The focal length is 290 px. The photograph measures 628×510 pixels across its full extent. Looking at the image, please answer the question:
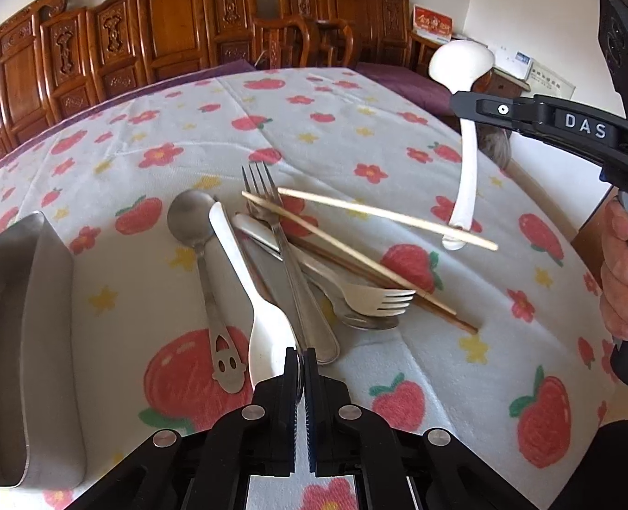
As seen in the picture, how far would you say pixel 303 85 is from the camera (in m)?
0.48

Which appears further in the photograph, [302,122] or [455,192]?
[302,122]

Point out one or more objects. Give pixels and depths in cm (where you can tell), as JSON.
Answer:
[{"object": "smaller white plastic spoon", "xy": [255, 295], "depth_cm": 15.7}, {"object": "empty steel oblong holder", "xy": [0, 341]}]

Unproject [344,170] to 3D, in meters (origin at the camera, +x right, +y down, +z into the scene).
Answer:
(0.033, -0.090, 0.290)

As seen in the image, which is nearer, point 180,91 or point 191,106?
point 191,106

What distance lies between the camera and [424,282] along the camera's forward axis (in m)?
0.21

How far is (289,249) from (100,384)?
0.16 meters

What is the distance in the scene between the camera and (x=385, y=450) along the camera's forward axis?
2.23 inches

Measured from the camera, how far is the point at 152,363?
147 millimetres

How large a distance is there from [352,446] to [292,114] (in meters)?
0.41

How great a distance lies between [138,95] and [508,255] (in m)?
1.14

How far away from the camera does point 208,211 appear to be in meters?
0.22

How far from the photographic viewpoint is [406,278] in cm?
20.7

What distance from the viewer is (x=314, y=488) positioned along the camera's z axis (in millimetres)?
113

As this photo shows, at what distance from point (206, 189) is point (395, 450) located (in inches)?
10.13

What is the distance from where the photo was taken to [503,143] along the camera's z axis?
1338 mm

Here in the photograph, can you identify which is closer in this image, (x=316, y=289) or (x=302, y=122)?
(x=316, y=289)

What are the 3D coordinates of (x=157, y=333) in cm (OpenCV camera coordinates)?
(-10.2, 4.9, 16.0)
